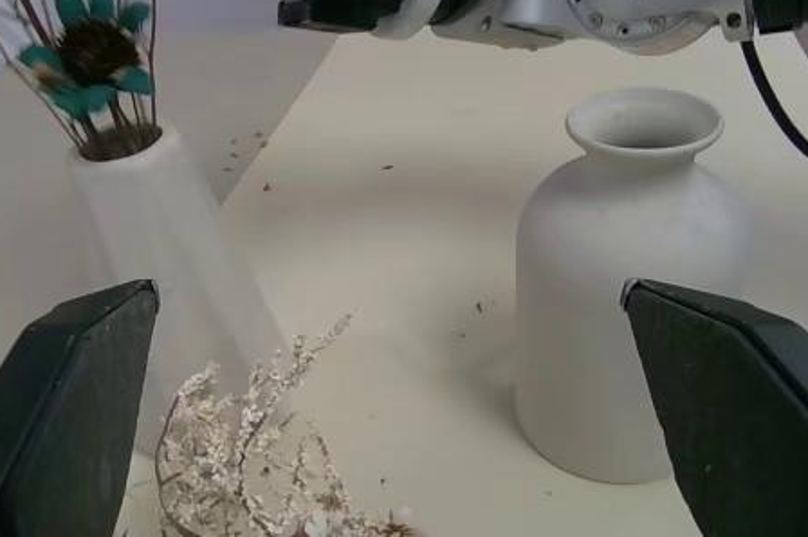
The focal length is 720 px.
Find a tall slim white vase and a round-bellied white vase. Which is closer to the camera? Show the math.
Tall slim white vase: pixel (154, 213), depth ~ 25.6 cm
Round-bellied white vase: pixel (632, 211), depth ~ 22.2 cm
Depths: 22.2 < 25.6
Closer to the camera: round-bellied white vase
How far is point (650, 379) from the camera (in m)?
0.098
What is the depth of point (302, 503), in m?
0.214
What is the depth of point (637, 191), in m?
0.221
